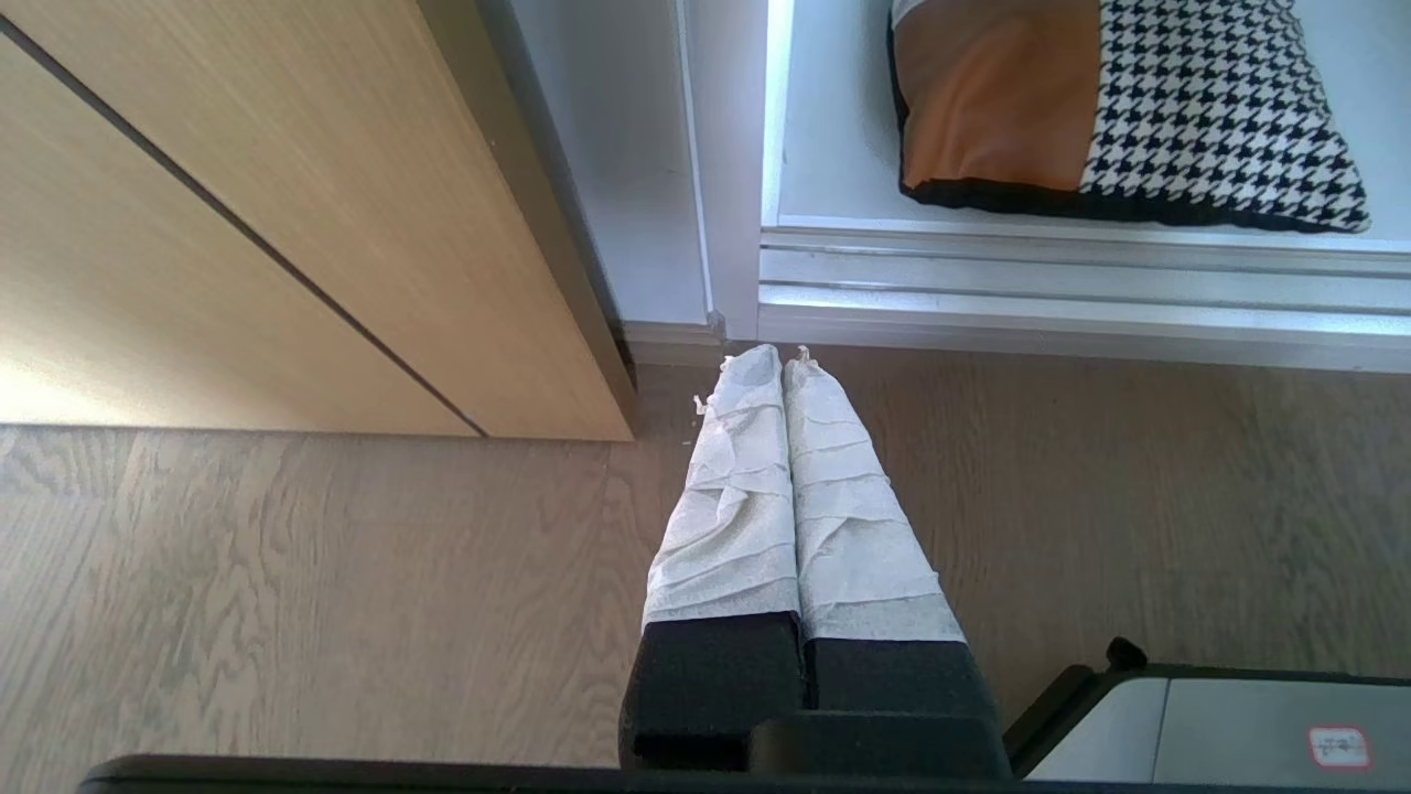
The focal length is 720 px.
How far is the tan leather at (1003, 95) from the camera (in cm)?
63.8
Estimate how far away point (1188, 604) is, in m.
0.70
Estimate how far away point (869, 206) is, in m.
0.77
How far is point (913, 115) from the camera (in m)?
0.67
